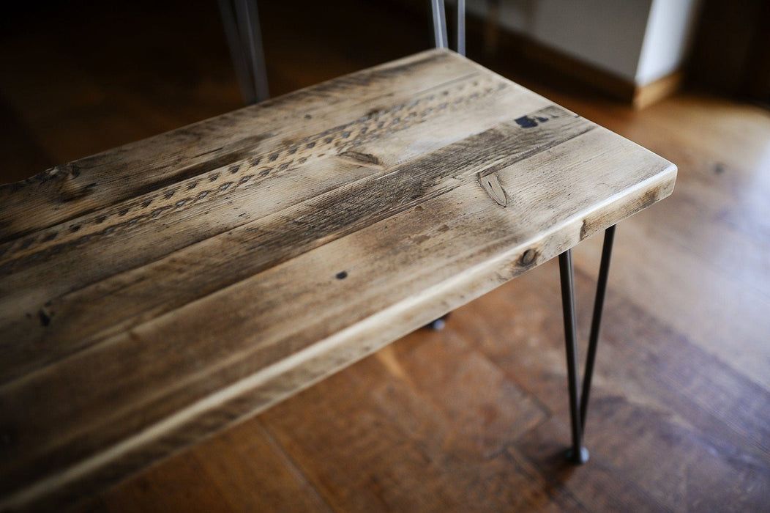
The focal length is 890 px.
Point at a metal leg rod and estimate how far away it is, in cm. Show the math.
Position in the image: (572, 355)
Edges: (565, 252), (577, 462)
Size in the image = √((577 - 565)² + (462 - 252)²) = 210 px
Actual size ≈ 33.0 cm
Depth = focal length · actual size / size in the image = 890 · 33.0 / 210 = 139.9 cm
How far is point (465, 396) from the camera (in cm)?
176.1
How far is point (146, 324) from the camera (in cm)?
106.0
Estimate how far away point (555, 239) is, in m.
1.147
